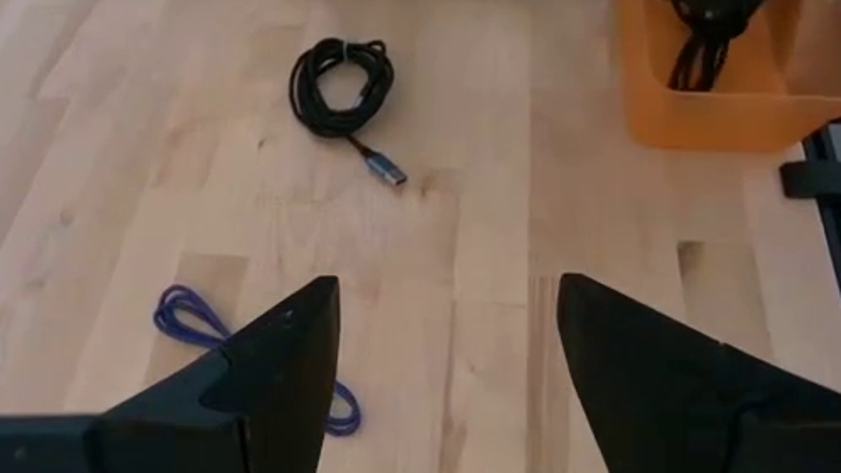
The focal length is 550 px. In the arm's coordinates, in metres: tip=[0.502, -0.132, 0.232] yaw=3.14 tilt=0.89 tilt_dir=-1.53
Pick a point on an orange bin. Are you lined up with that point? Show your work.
Orange bin: pixel (794, 78)
Where the gripper would land if lowered straight down: (437, 450)
Offset right in the picture ≈ 0.264 m
Offset up in the picture ≈ 0.236 m
Picture right, in the arm's axes = (cos(yaw), sin(yaw)) = (cos(3.14), sin(3.14)) = (-1.000, 0.002)
Picture up, in the arm's axes = (-sin(yaw), cos(yaw)) = (-0.002, -1.000)
Move = offset right × picture right + offset up × picture up = 0.264 × (-1.000, 0.002) + 0.236 × (-0.002, -1.000) = (-0.264, -0.235) m
New position = tip + move = (0.502, -0.132) + (-0.264, -0.235) = (0.238, -0.367) m
Distance to move = √((-0.264)² + (-0.235)²) = 0.353 m
Lined up (within 0.02 m)? 0.353 ≥ 0.02, so no
